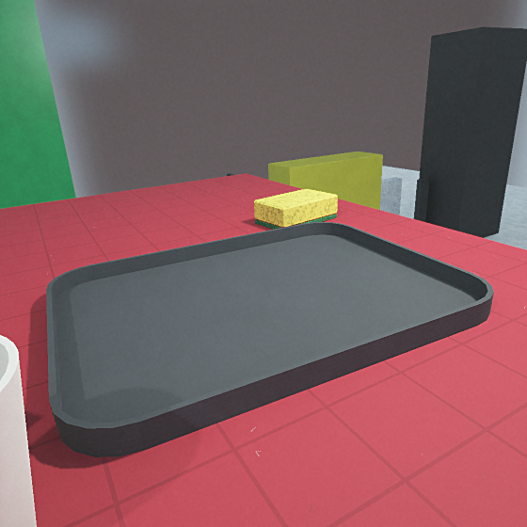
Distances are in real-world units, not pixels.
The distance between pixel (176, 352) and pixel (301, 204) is 0.299m.
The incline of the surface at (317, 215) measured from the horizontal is 88°.
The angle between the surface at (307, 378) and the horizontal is 90°.
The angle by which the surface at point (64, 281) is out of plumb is 2°.
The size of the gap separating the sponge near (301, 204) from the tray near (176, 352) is 0.029m.
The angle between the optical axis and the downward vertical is 68°.
